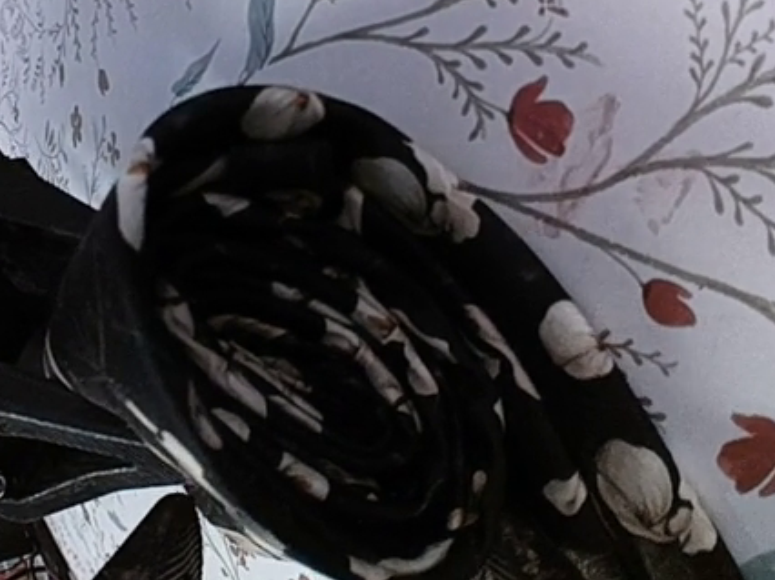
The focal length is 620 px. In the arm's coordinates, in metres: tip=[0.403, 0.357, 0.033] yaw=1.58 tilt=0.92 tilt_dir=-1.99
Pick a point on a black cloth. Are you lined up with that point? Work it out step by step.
Black cloth: at (317, 324)
Where the gripper would land if lowered straight down: (429, 466)
Gap right in the picture ≈ 0.000 m
Gap up in the picture ≈ 0.035 m
Picture right, in the arm's axes = (cos(yaw), sin(yaw)) = (cos(1.58), sin(1.58)) = (-0.009, 1.000)
Picture up, in the arm's axes = (-sin(yaw), cos(yaw)) = (-1.000, -0.009)
Move = gap right * picture right + gap up * picture up = 0.000 * (-0.009, 1.000) + 0.035 * (-1.000, -0.009) = (-0.035, 0.000) m
New position = tip + move = (0.403, 0.357) + (-0.035, 0.000) = (0.368, 0.357) m
Length of the move = sqrt((-0.035)^2 + 0.000^2) = 0.035 m
Lined up (within 0.02 m)? 0.035 >= 0.02, so no
